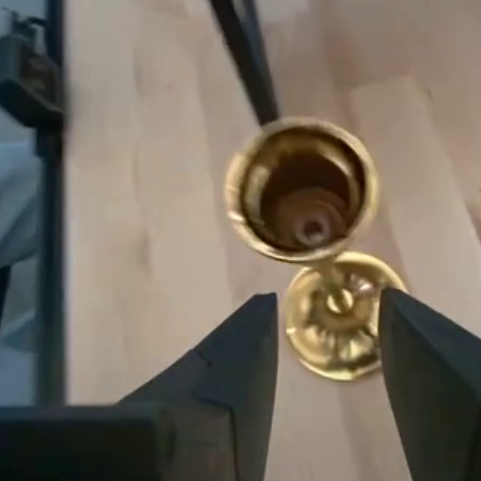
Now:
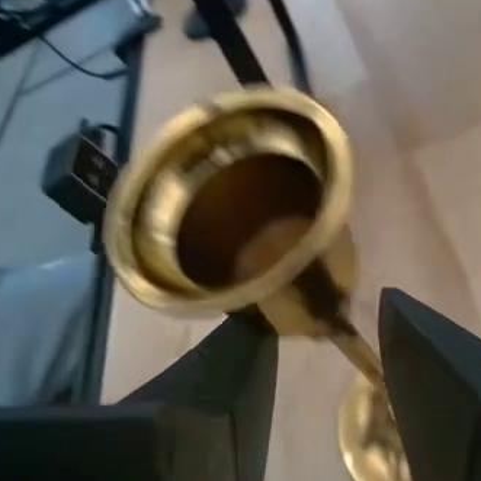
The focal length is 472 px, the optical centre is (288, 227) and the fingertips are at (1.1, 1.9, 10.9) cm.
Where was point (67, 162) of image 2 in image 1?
[10, 67]
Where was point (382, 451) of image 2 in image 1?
[317, 328]
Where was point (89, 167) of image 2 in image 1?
[31, 72]
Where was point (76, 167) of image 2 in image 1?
[21, 74]
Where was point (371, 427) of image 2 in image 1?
[311, 313]
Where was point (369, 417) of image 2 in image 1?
[310, 307]
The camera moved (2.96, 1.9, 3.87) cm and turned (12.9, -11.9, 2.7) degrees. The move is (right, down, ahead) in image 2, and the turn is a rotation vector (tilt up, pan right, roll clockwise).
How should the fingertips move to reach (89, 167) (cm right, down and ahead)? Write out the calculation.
Match in image 1: (31, 72)
Lens distortion: small
With the camera's turn undone = (31, 72) rotated by (-12.9, 11.9, -2.7) degrees = (151, 200)
Shift in x = 151 − 89 = 62 px
Pixels from centre = 151 − 288 = -137 px
Depth = (focal length × move right − pixels from centre × move ahead) / shift = (472 × 2.96 − (-137) × 3.87) / 62 = (1397.12 − (-530.19)) / 62 = 1927.31 / 62 = 31.1 cm
Right of the camera = (x − centre x) × depth / focal length = (89 − 288) × 31.1 / 472 = -13.1 cm
Down from the camera = (y − centre y) × depth / focal length = (167 − 227) × 31.1 / 472 = -4.0 cm
Offset = (right, down, depth) − fingertips = (-13.1, -4.0, 31.1) − (1.1, 1.9, 10.9) = (-14.2, -5.9, 20.2) cm
Between the fingers? no
